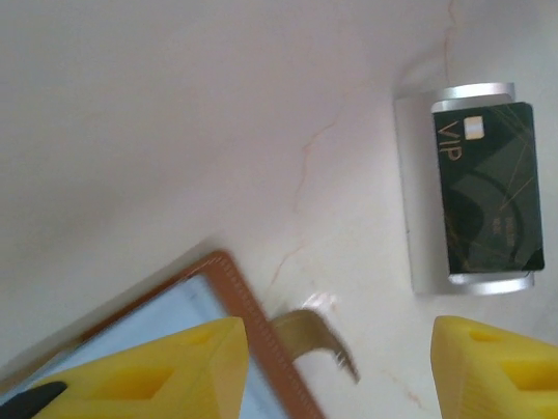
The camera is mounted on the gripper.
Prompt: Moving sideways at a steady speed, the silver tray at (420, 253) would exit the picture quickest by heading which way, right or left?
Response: right

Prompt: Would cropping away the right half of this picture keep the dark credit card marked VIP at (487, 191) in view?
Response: no

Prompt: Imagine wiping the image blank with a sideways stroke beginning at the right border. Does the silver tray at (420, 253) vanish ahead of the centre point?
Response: yes

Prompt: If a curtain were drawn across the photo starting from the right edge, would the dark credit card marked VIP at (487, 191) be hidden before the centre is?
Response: yes

